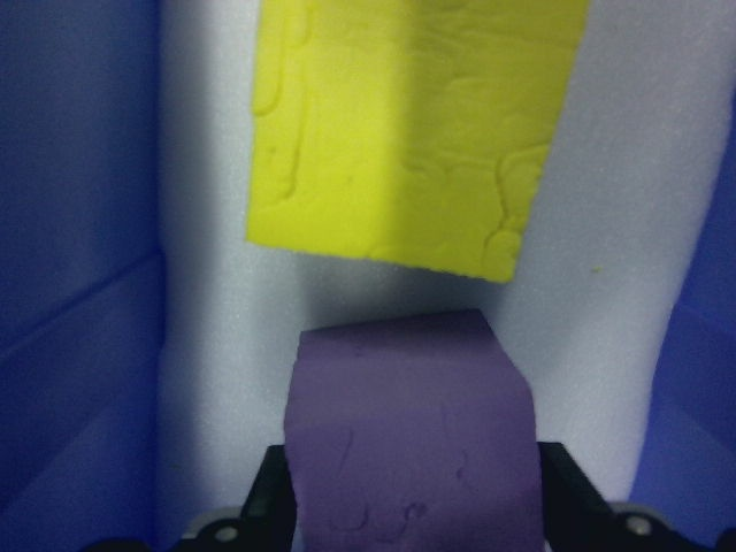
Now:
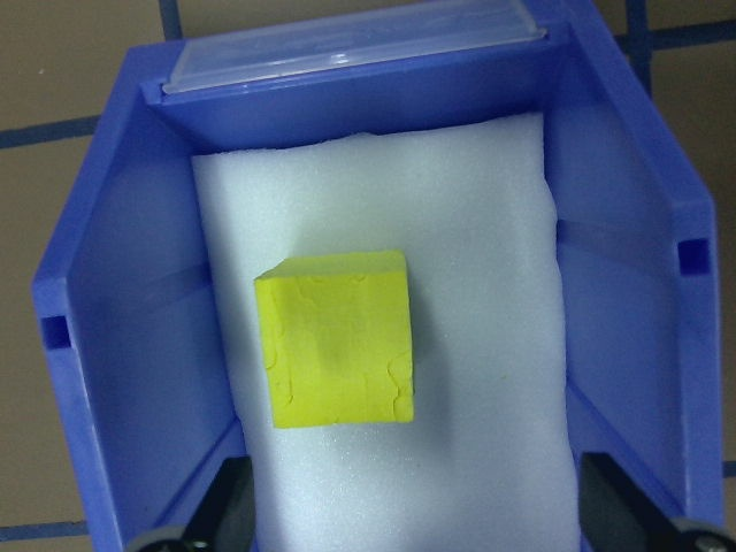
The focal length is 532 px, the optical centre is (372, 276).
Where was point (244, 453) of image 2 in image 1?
[161, 311]
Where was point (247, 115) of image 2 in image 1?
out of view
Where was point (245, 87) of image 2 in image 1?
out of view
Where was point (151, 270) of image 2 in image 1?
out of view
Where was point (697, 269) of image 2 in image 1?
out of view
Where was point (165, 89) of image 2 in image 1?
out of view
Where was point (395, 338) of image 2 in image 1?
[531, 109]
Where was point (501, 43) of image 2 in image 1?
out of view
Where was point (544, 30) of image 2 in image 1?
out of view
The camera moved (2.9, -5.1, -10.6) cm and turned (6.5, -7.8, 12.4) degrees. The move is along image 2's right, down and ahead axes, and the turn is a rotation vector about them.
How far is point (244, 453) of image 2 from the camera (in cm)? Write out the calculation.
Match in image 1: (161, 311)
Lens distortion: small
Corrected for the turn = (161, 311) rotated by (-6.5, 7.8, -12.4) degrees = (256, 405)
Parallax in y = 405 - 453 = -48 px
Pixels from centre = 405 - 276 = 129 px
Depth = (focal length · move down - pixels from centre · move ahead) / parallax = (532 · (-5.1) - 129 · (-10.6)) / (-48) = (-2713.2 - (-1367.4)) / (-48) = -1345.8 / (-48) = 28.0 cm
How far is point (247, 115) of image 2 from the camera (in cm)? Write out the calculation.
Match in image 1: out of view, so can't triangulate
Estimated depth ≈ 23.4 cm
